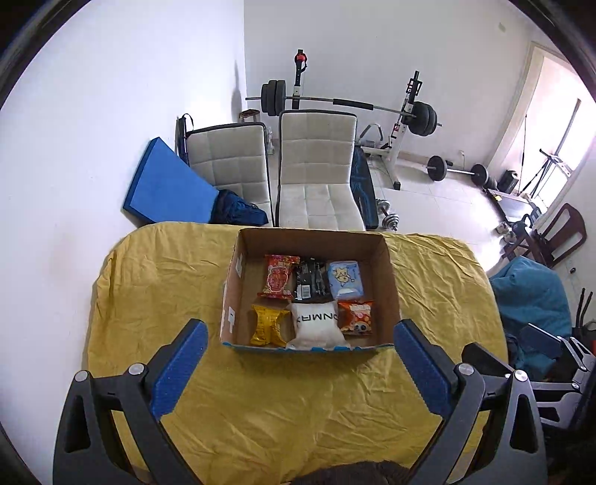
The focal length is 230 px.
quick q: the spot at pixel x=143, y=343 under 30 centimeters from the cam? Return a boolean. false
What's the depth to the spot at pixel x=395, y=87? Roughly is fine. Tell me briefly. It's 147 centimeters away.
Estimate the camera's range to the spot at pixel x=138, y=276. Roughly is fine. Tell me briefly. It's roughly 48 centimeters from the lens.
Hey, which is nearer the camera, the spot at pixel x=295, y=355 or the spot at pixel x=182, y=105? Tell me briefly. The spot at pixel x=295, y=355 is nearer.
